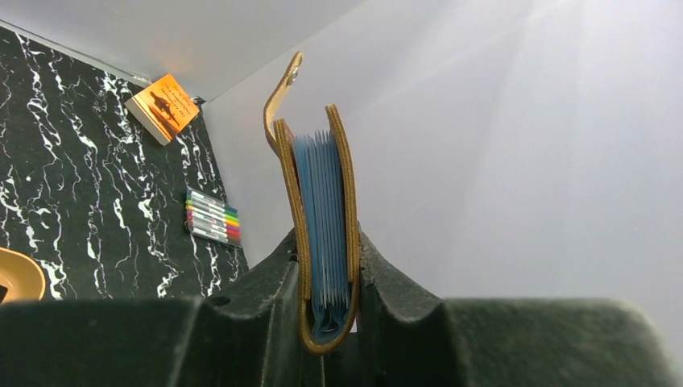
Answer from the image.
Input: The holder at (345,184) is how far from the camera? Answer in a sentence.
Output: The holder at (345,184) has a depth from the camera of 11.5 cm.
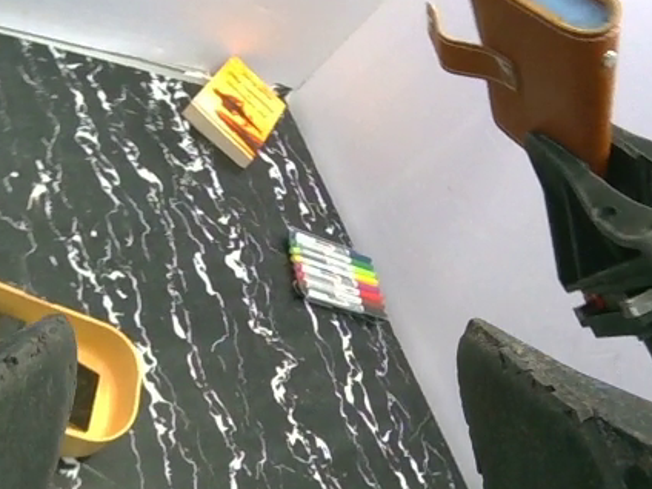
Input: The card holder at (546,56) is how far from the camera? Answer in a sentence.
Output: The card holder at (546,56) has a depth from the camera of 28.0 cm.
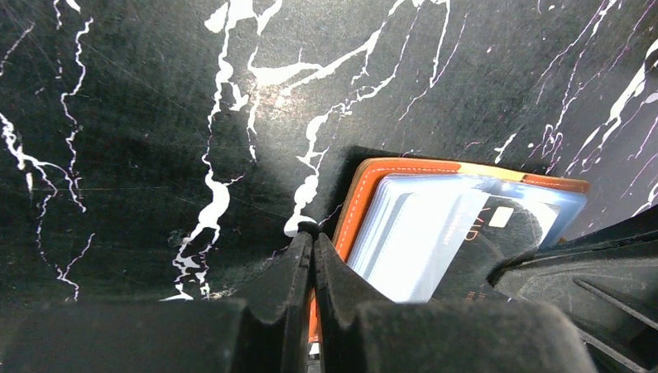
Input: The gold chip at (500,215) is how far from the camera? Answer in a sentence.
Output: The gold chip at (500,215) has a depth from the camera of 17.7 cm.
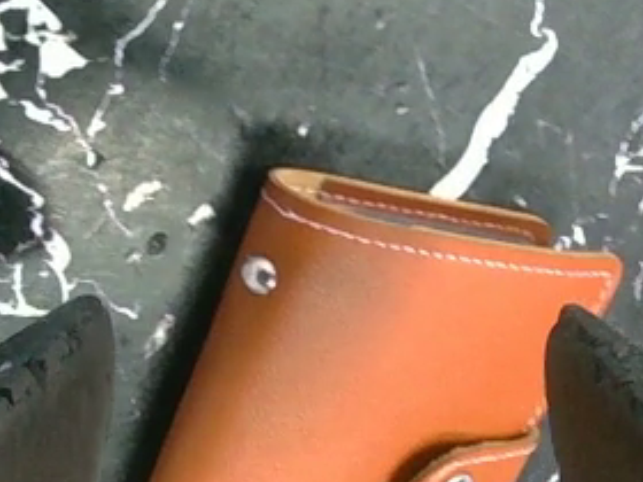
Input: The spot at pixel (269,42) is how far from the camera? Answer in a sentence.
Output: The spot at pixel (269,42) has a depth from the camera of 15.9 cm.
